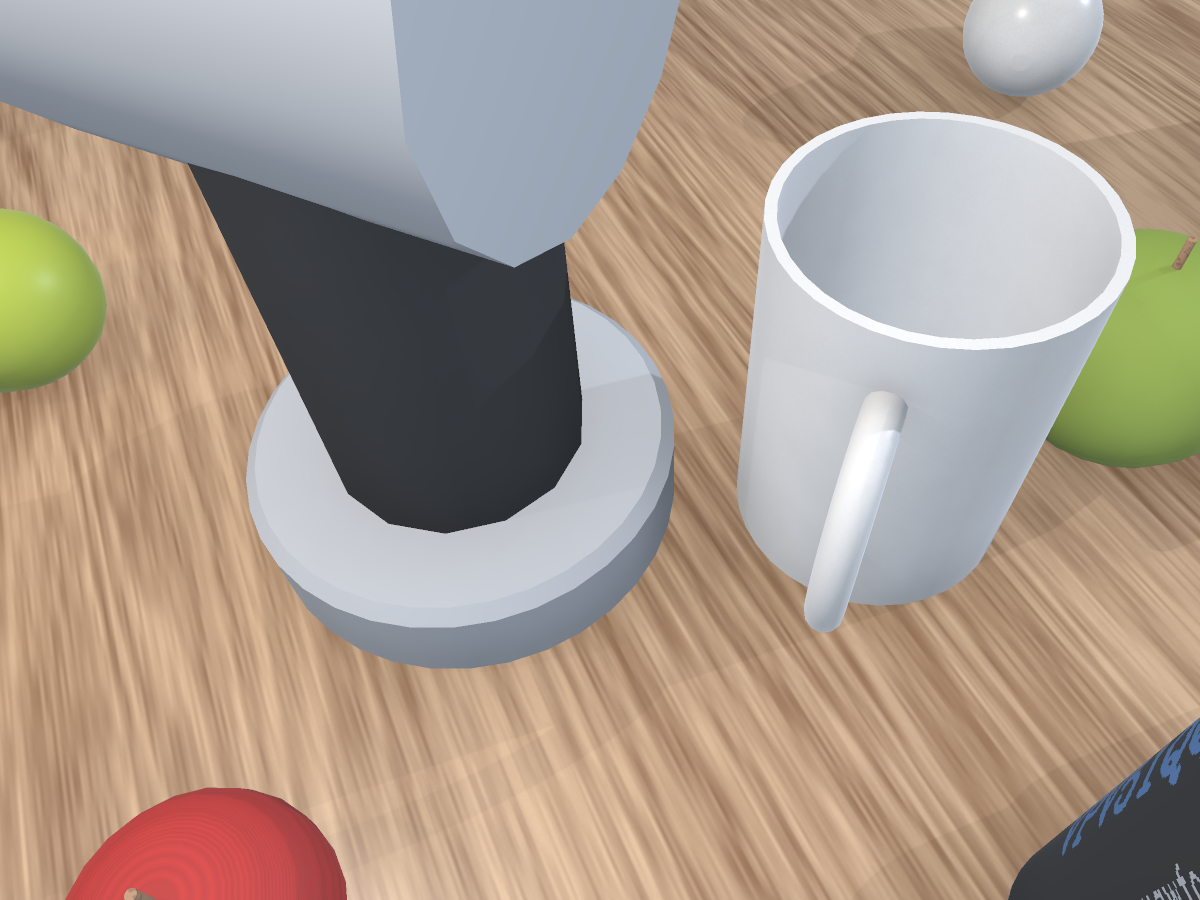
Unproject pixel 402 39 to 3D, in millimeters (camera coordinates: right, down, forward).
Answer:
(-25, -53, 122)

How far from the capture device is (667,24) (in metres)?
0.197

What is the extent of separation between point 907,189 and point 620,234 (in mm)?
154

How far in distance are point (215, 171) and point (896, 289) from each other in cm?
19.7

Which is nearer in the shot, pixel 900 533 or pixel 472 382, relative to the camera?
pixel 472 382

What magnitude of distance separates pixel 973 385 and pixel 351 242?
0.437 ft

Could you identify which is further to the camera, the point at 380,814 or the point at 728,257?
the point at 728,257

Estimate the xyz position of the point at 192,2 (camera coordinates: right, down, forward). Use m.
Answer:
(-0.057, -0.062, 0.132)

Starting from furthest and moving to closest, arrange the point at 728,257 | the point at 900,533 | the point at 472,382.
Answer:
the point at 728,257, the point at 900,533, the point at 472,382

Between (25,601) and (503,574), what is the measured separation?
165 mm

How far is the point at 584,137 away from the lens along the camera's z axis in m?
0.180

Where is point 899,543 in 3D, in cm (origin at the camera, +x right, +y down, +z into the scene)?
(8.1, 2.5, 25.9)

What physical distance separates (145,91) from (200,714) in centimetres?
19.1

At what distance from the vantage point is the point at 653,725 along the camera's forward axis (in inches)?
10.63

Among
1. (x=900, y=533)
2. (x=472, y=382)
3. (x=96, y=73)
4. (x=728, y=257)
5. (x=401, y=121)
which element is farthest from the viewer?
(x=728, y=257)

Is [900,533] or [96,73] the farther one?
[900,533]

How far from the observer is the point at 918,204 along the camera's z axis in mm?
265

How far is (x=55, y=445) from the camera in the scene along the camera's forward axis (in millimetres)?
344

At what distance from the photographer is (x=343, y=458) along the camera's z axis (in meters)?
0.258

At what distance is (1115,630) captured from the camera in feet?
0.915

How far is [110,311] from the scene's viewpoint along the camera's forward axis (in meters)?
0.384

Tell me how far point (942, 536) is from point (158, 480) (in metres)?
0.258

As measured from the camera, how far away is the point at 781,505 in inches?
10.74
